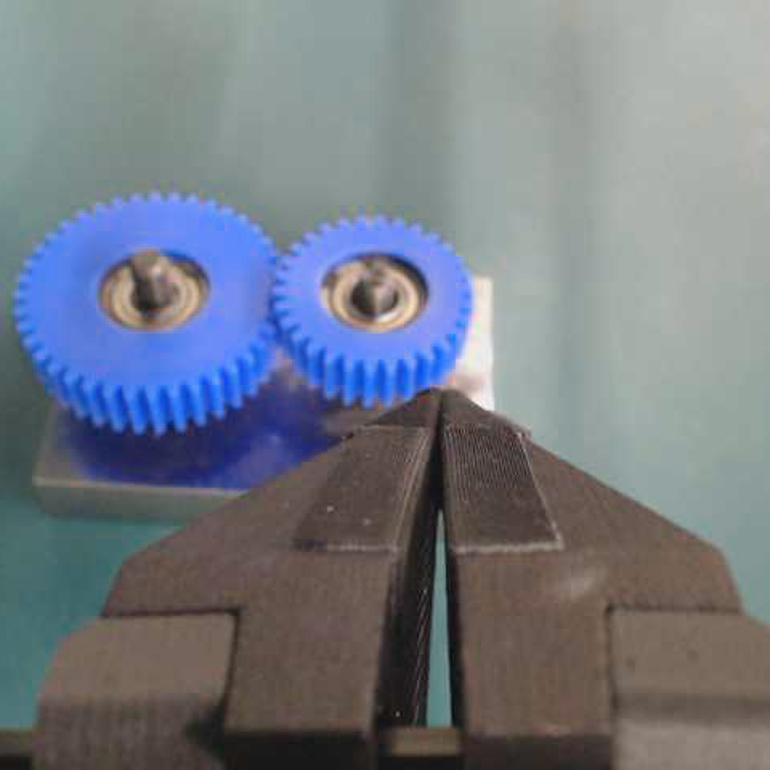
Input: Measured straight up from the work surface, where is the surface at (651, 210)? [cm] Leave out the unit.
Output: 0.0
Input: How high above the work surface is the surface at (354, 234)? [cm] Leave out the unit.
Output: 6.9
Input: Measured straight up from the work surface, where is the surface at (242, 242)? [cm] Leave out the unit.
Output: 6.1
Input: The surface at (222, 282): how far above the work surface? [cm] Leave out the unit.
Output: 6.1
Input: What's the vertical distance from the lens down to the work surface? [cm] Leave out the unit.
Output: 31.8
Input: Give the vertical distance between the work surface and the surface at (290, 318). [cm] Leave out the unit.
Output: 7.0
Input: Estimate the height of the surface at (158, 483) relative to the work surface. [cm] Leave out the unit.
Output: 2.0
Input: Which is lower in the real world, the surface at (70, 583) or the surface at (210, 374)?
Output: surface at (70, 583)
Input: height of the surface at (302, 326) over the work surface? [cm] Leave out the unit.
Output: 7.0
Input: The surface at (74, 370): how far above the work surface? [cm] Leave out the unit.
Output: 6.3
